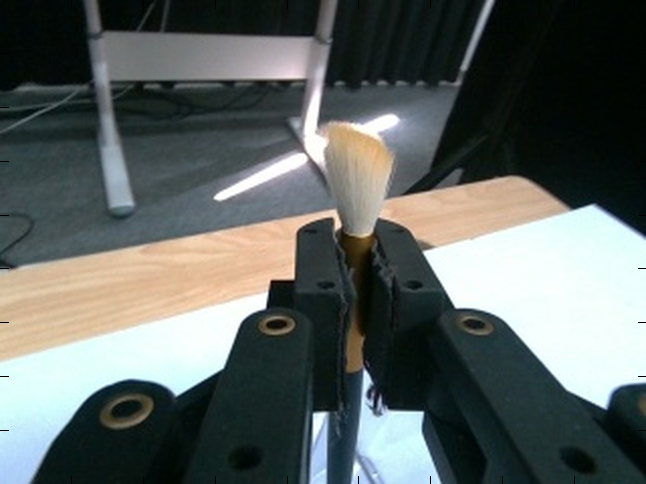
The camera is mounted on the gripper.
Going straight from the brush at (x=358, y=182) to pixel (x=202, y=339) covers 21.9 cm.
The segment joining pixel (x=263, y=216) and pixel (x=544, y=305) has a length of 108.6 cm.
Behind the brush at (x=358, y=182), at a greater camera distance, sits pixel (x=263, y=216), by 128.6 cm.
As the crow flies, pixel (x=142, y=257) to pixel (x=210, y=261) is 5.4 cm.
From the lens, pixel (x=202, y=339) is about 27.8 cm away.
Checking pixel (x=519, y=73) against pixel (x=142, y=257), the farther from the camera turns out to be pixel (x=519, y=73).
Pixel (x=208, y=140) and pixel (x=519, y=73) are 107.5 cm apart.
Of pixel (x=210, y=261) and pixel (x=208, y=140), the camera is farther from pixel (x=208, y=140).
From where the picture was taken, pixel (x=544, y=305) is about 36.4 cm away.
